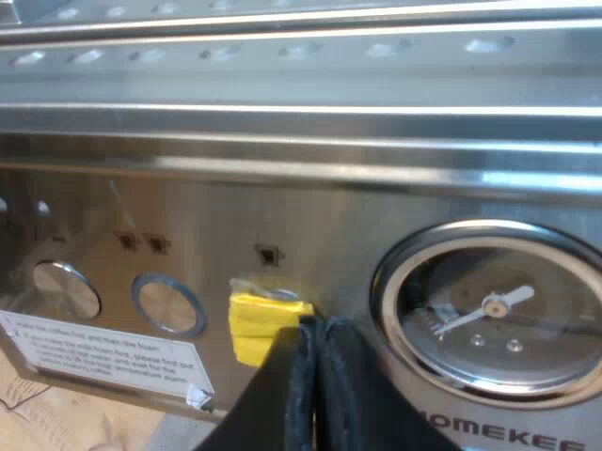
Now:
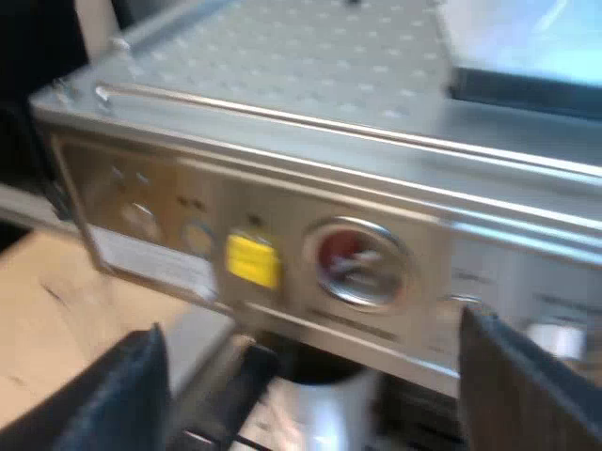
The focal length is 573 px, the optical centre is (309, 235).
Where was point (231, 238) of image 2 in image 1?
[228, 295]
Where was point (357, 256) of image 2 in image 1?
[493, 297]
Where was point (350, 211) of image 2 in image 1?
[472, 206]
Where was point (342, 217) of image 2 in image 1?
[456, 223]
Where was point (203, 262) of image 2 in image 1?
[186, 346]
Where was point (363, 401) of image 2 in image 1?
out of view
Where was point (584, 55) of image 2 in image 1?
out of view
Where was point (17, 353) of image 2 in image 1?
out of view
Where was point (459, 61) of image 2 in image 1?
out of view
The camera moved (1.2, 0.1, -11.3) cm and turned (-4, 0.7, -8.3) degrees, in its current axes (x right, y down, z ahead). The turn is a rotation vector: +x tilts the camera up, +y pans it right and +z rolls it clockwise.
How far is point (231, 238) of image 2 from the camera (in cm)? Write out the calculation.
Same point in image 1: (228, 295)
Lens distortion: small
With the camera's turn undone = (228, 295) rotated by (4, -0.7, 8.3) degrees = (216, 242)
Parallax in x = 216 − 231 = -15 px
Pixels from centre = 216 − 309 = -93 px
Depth = (focal length × move right − pixels from centre × move ahead) ÷ parallax = (573 × 1.2 − (-93) × (-11.3)) ÷ (-15) = (687.6 − 1050.9) ÷ (-15) = -363.3 ÷ (-15) = 24.2 cm
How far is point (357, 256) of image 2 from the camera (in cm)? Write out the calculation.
Same point in image 1: (493, 297)
Lens distortion: small
With the camera's turn undone = (493, 297) rotated by (4, -0.7, 8.3) degrees = (476, 282)
Parallax in x = 476 − 357 = 119 px
Pixels from centre = 476 − 309 = 167 px
Depth = (focal length × move right − pixels from centre × move ahead) ÷ parallax = (573 × 1.2 − 167 × (-11.3)) ÷ 119 = (687.6 − (-1887.1)) ÷ 119 = 2574.7 ÷ 119 = 21.6 cm
